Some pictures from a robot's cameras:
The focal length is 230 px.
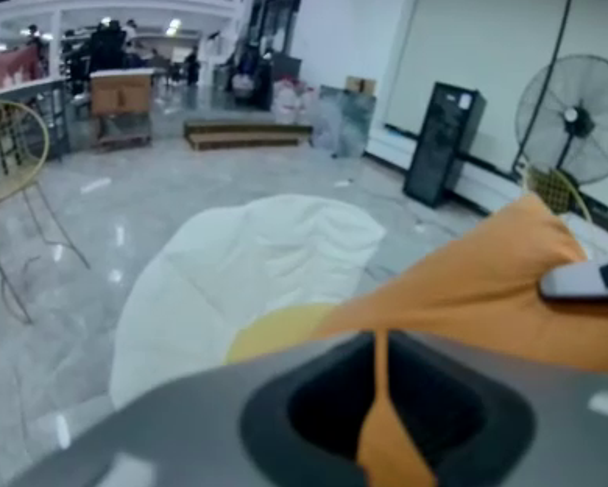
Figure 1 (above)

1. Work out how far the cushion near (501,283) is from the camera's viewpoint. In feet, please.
0.5 ft
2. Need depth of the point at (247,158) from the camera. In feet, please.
7.5 ft
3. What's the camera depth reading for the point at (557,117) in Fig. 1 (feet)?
2.3 ft
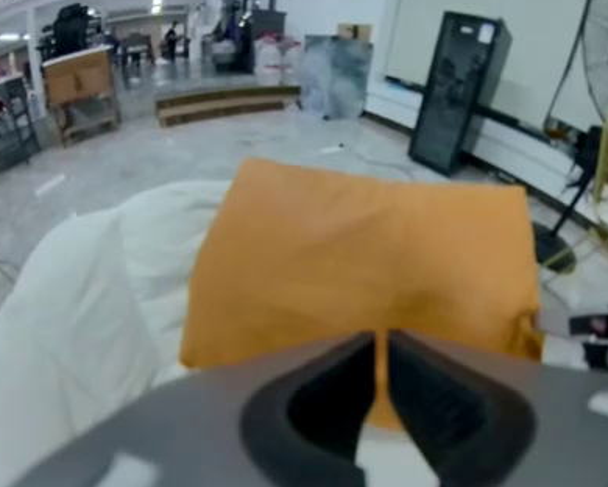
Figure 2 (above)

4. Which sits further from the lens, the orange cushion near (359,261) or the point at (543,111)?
The point at (543,111)
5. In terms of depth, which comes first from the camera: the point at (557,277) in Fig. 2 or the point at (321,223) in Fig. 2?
The point at (321,223) in Fig. 2
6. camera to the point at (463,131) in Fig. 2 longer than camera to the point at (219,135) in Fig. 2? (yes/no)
No
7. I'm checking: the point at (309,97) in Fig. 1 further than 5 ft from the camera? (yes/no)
Yes
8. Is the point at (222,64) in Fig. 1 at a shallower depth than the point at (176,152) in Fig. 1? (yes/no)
No
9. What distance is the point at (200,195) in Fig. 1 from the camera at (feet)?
5.2 ft
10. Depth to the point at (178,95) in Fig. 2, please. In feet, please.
6.8 ft
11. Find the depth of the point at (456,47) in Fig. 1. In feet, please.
5.3 ft
